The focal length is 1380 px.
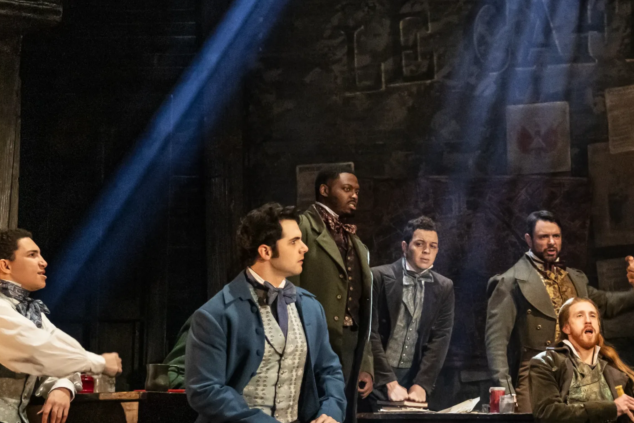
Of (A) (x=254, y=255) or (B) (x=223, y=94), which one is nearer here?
(A) (x=254, y=255)

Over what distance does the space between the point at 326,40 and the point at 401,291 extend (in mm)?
1749

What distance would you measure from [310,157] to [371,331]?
4.76ft

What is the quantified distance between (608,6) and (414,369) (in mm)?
2470

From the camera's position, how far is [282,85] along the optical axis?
332 inches

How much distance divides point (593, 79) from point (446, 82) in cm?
88

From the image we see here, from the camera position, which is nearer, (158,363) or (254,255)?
(254,255)

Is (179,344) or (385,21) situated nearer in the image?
(179,344)

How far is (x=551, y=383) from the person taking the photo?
6093 mm

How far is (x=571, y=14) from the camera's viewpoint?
8203mm

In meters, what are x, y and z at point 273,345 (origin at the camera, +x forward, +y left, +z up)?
(5.15, 0.16, -0.50)

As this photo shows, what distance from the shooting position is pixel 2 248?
18.4 feet

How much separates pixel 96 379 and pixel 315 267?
4.09ft

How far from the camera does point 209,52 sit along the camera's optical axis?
841 cm

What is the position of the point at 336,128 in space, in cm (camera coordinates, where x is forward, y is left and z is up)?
(835, -12, 50)

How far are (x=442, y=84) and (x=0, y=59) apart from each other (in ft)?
8.74

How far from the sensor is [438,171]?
323 inches

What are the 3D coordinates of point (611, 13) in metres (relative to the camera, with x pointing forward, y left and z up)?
(8.15, -1.74, 1.17)

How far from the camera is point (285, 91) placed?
8427 millimetres

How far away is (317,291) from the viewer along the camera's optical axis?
21.8 feet

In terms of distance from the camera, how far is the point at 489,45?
8.28 metres
